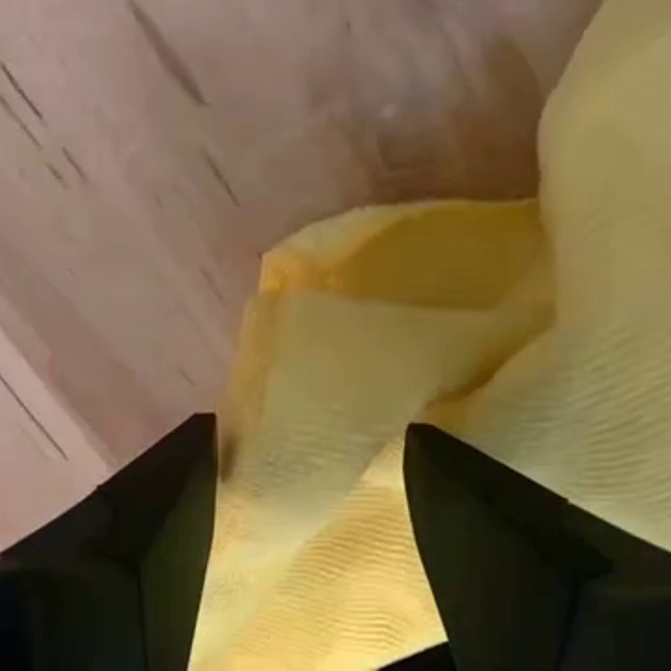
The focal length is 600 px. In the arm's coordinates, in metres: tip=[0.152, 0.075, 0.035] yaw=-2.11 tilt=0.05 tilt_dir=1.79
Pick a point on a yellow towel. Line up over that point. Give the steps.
Yellow towel: at (554, 355)
Spot straight below the gripper: (314, 429)
Error right in the image ~ 0.042 m
Error up in the image ~ 0.016 m
Image right, in the arm's axes = (cos(yaw), sin(yaw)) = (cos(-2.11), sin(-2.11)) = (-0.513, -0.858)
Image up, in the arm's axes = (-sin(yaw), cos(yaw)) = (0.858, -0.513)
Move = error right * image right + error up * image up = 0.042 * (-0.513, -0.858) + 0.016 * (0.858, -0.513) = (-0.008, -0.044) m
Target = tip + move = (0.152, 0.075) + (-0.008, -0.044) = (0.144, 0.031) m
Length of the move = sqrt((-0.008)**2 + (-0.044)**2) = 0.045 m
Lined up to begin with (within 0.02 m)? 0.045 >= 0.02, so no
